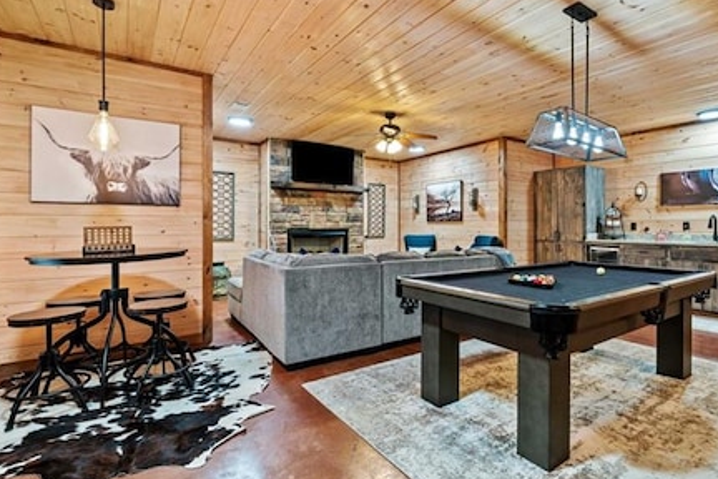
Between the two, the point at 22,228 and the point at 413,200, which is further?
the point at 413,200

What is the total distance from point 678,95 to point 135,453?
5.63 metres

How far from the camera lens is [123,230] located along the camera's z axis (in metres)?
3.98

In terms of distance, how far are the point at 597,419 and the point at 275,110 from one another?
191 inches

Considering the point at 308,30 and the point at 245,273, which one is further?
the point at 245,273

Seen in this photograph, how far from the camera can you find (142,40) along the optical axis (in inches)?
139

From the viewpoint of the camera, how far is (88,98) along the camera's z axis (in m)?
3.85

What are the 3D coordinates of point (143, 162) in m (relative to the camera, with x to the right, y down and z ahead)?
(-1.88, -0.71, 4.04)

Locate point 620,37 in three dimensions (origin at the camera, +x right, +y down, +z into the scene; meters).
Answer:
(1.99, -1.53, 2.89)

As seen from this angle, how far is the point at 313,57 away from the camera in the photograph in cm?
369

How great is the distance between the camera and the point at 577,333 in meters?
2.02

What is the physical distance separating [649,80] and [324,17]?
3.20m

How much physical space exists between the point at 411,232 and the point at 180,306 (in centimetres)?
642

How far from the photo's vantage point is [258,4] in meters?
2.83

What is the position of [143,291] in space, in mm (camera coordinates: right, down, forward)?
(-1867, 447, 4087)

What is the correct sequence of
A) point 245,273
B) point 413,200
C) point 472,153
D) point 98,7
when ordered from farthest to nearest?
point 413,200, point 472,153, point 245,273, point 98,7

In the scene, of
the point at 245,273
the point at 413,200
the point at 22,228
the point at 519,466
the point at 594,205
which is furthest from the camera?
the point at 413,200

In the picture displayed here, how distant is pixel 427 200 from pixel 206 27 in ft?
19.7

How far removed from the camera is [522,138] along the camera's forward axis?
6.73 m

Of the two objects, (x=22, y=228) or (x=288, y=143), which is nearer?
(x=22, y=228)

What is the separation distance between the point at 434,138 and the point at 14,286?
214 inches

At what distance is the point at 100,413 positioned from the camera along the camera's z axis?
2903 millimetres

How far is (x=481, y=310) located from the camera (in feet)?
7.30
